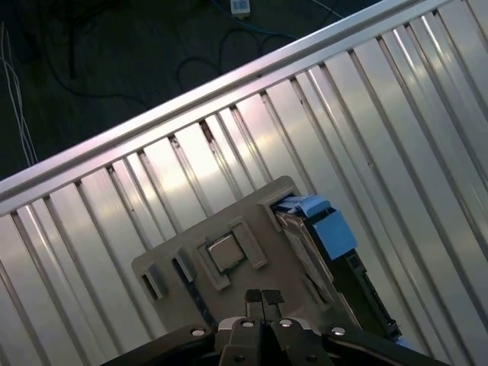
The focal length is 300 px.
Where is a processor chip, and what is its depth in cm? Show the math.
Location: (223, 254)
Edges: (218, 239), (233, 266)
Size in pixels = √((233 - 218)² + (266 - 239)²) = 31 px
True size ≈ 3.5 cm
Distance from the camera = focal length × true size / size in pixels = 300 × 3.5 / 31 = 33.9 cm
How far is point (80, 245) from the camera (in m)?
0.346
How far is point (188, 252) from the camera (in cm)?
33.9
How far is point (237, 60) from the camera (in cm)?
121.1
